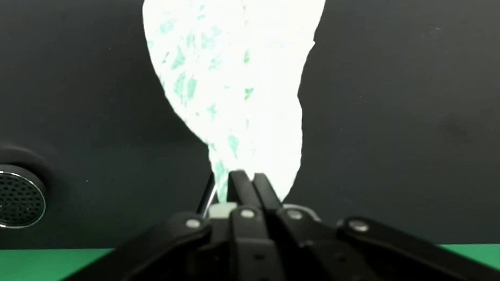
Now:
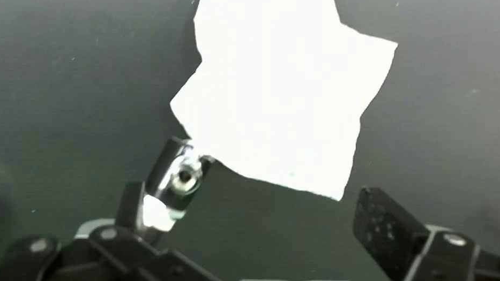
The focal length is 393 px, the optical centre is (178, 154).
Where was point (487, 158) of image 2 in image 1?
[450, 77]
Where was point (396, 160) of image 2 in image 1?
[382, 90]
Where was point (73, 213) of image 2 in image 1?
[121, 177]
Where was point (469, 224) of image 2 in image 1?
[438, 130]
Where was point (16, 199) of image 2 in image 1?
[70, 173]
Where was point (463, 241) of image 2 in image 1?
on the gripper
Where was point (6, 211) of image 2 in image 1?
[63, 185]
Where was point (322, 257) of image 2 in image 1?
[328, 176]
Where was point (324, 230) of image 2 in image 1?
[328, 155]
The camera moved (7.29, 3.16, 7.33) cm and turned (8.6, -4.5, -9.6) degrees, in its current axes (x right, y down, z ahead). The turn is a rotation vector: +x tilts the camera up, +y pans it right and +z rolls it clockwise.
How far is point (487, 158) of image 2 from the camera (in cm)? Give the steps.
Same point in image 1: (450, 77)
Lens distortion: small
Corrected for the turn = (450, 77) rotated by (-8.6, 4.5, 9.6) degrees = (500, 185)
Parallax in y = 185 - 158 = 27 px
Pixels from centre = 185 - 154 = 31 px
Depth = (focal length · move down - pixels from centre · move ahead) / parallax = (393 · 3.16 - 31 · 7.33) / 27 = (1241.88 - 227.23) / 27 = 1014.65 / 27 = 37.6 cm
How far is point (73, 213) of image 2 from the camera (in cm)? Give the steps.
Same point in image 1: (121, 177)
Lens distortion: small
Corrected for the turn = (121, 177) rotated by (-8.6, 4.5, 9.6) degrees = (143, 229)
Parallax in x = 143 - 73 = 70 px
Pixels from centre = 143 - 178 = -35 px
Depth = (focal length · move right - pixels from centre · move ahead) / parallax = (393 · 7.29 - (-35) · 7.33) / 70 = (2864.97 - (-256.55)) / 70 = 3121.52 / 70 = 44.6 cm
